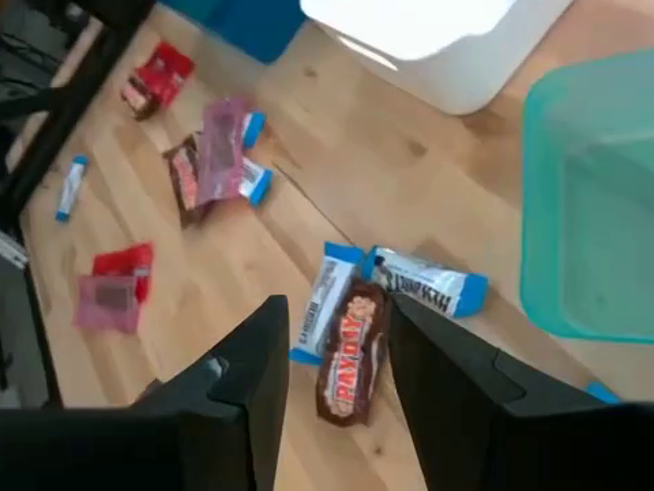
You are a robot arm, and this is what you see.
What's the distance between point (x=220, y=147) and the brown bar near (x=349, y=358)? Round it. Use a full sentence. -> Between point (x=220, y=147) and the brown bar near (x=349, y=358), the distance is 21 cm.
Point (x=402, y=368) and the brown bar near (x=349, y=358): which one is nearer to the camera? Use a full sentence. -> Looking at point (x=402, y=368) and the brown bar near (x=349, y=358), the camera sits closer to point (x=402, y=368).
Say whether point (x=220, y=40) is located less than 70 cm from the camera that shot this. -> yep
